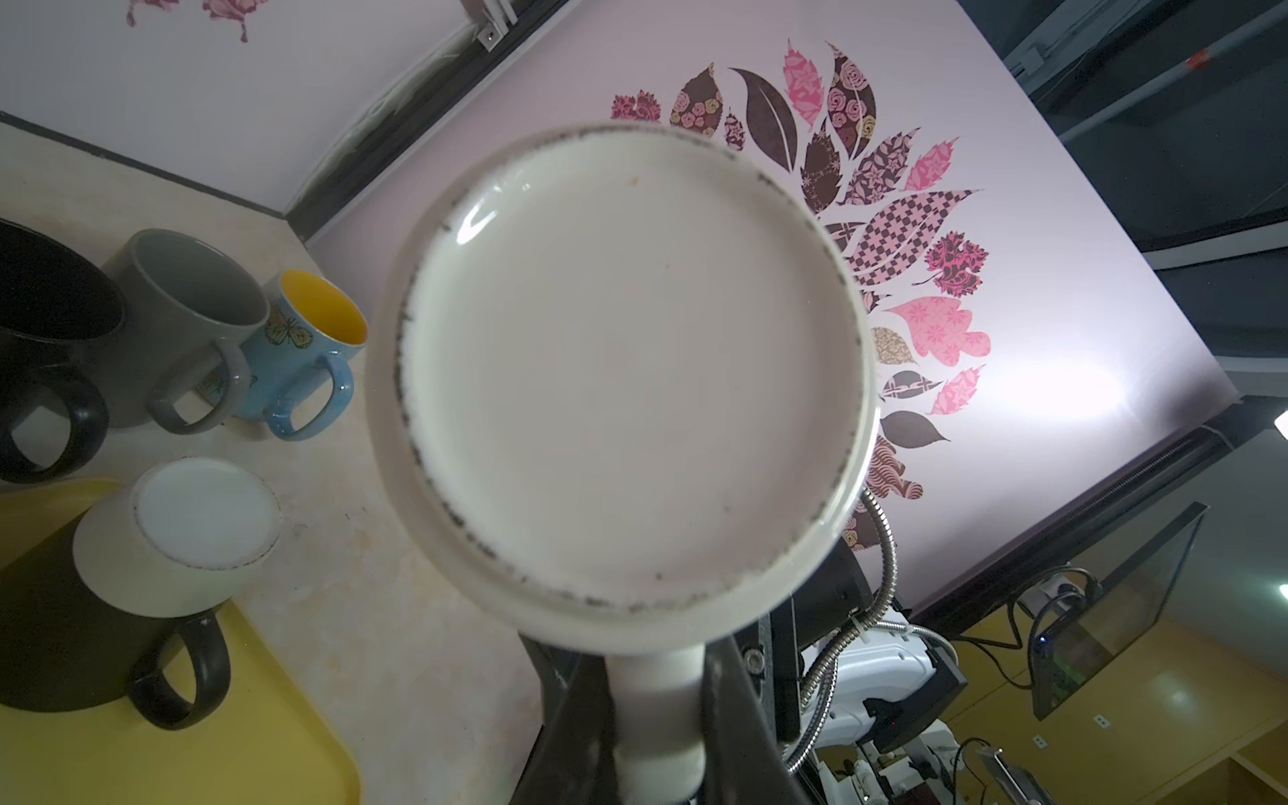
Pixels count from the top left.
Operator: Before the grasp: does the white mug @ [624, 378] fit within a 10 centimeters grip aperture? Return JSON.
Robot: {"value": true}
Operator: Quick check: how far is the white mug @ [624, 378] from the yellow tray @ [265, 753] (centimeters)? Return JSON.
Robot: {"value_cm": 38.6}
